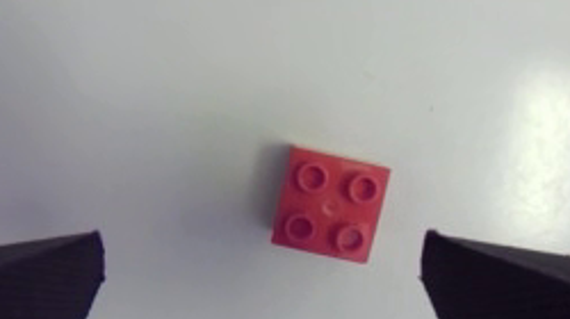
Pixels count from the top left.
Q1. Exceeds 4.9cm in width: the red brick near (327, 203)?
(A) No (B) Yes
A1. A

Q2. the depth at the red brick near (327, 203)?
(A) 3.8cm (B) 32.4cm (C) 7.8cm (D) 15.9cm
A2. D

